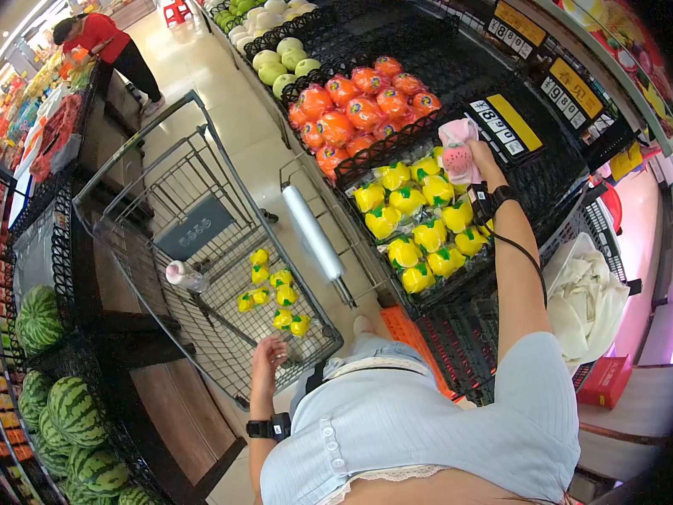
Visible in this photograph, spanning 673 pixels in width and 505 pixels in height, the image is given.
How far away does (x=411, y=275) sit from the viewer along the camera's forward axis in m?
0.52

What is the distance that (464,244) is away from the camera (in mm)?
522

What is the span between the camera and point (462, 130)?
449 millimetres

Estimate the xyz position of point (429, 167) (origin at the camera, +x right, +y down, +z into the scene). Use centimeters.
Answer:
(21.7, -19.6, 55.2)

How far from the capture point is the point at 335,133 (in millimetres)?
530

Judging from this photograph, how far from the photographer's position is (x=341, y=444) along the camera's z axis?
7.87 inches

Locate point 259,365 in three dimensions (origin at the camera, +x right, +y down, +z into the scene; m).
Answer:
(-0.147, 0.220, 0.451)

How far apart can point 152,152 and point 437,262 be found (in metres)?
2.67

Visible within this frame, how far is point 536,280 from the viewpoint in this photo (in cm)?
25.8

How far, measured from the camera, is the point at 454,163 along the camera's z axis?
46.0 centimetres

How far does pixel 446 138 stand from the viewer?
1.554ft

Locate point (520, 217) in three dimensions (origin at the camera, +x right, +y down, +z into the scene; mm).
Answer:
(294, -55, 331)

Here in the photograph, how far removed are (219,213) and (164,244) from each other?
22.5 centimetres

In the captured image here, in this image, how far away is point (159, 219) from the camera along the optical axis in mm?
677

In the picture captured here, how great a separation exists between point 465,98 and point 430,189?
0.30m

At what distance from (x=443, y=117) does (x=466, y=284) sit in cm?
40.7

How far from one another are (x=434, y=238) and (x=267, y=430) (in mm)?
507
